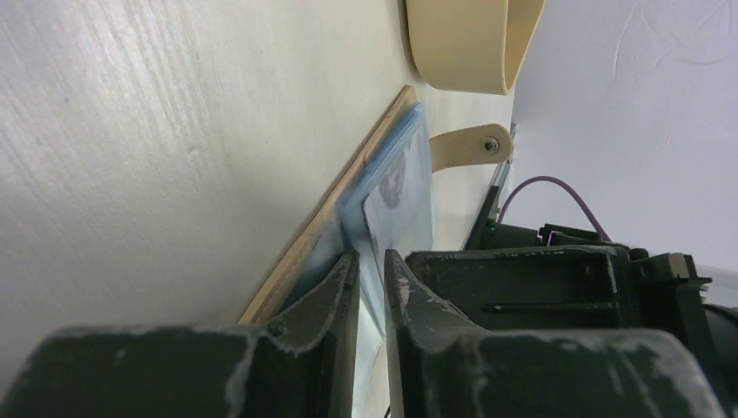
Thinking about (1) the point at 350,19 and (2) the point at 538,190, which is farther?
(2) the point at 538,190

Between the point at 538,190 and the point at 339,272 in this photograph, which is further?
the point at 538,190

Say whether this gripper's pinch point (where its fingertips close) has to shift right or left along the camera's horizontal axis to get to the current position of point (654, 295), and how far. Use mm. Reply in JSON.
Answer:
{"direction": "right", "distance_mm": 109}

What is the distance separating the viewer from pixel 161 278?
0.256 ft

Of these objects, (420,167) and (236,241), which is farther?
(420,167)

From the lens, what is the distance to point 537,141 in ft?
2.215

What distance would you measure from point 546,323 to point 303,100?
11.9cm

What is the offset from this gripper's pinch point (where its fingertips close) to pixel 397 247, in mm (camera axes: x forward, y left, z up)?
(25, -12, 1)

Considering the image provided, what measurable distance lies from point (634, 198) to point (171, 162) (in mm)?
762

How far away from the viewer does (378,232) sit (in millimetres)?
152

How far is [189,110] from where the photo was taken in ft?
0.253

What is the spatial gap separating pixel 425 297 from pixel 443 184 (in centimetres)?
19.0

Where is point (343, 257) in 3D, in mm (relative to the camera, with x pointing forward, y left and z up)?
(131, 11, -16)

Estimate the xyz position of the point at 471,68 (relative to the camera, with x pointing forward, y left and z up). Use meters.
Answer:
(0.159, -0.041, 0.060)

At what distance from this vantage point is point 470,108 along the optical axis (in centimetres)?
30.8

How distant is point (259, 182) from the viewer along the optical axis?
0.100 m

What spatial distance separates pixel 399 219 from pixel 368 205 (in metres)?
0.033

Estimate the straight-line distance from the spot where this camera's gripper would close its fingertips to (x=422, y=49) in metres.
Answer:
0.092

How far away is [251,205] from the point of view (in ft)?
0.322

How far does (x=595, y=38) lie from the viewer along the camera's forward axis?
0.555 metres

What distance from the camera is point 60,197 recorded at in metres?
0.059

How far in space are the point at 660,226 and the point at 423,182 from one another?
0.672 meters

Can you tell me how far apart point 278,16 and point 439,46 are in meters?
0.083

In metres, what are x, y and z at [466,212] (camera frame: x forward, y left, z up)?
(0.388, -0.095, -0.003)

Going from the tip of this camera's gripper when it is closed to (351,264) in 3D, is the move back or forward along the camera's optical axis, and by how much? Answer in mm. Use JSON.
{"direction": "back", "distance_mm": 28}

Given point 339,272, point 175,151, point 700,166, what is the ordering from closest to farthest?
point 175,151 < point 339,272 < point 700,166

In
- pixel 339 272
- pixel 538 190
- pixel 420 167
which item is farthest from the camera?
pixel 538 190
